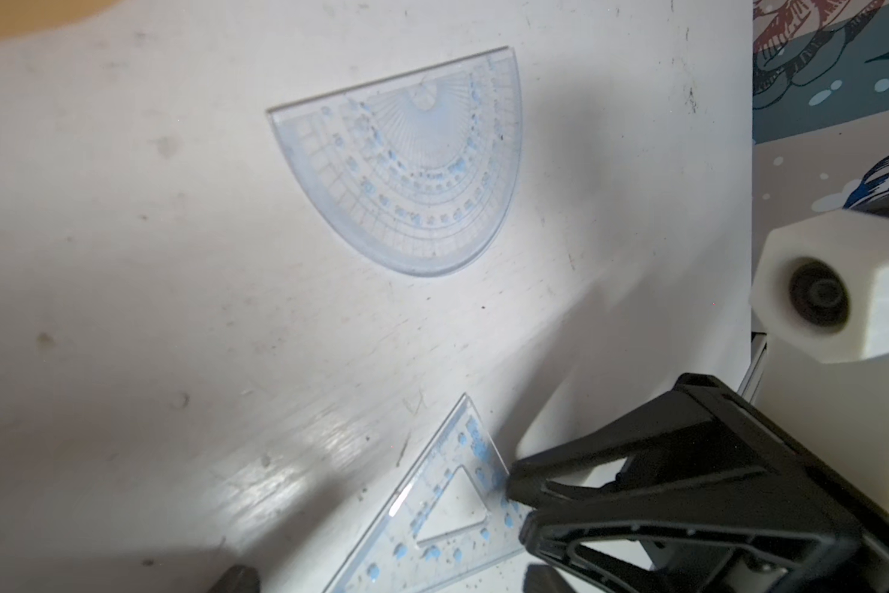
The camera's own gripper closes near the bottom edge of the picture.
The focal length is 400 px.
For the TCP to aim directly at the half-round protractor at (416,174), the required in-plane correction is 0.3 inches right and 3.1 inches up.
